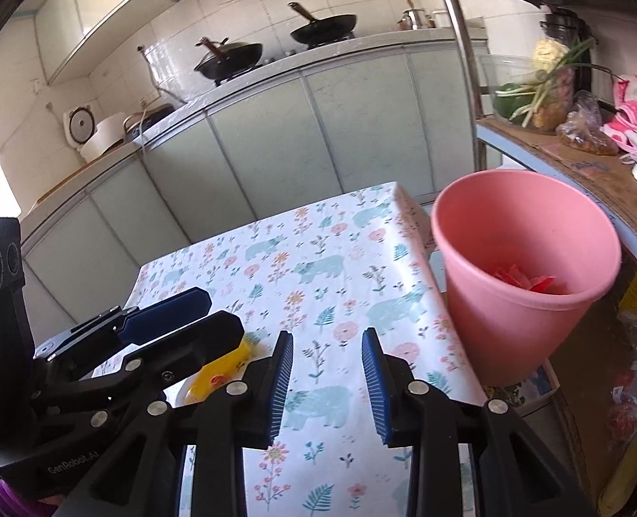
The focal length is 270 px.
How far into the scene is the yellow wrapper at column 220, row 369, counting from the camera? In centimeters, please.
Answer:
Around 23.3 centimeters.
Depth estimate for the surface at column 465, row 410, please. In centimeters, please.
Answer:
Approximately 6.8 centimeters.
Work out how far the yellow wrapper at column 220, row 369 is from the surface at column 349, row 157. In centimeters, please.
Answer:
~95.5 centimeters
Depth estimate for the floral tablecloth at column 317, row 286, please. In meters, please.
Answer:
Somewhere near 0.300 meters.
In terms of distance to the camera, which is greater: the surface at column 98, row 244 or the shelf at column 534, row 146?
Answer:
That's the surface at column 98, row 244.
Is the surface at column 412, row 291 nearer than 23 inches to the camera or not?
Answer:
yep
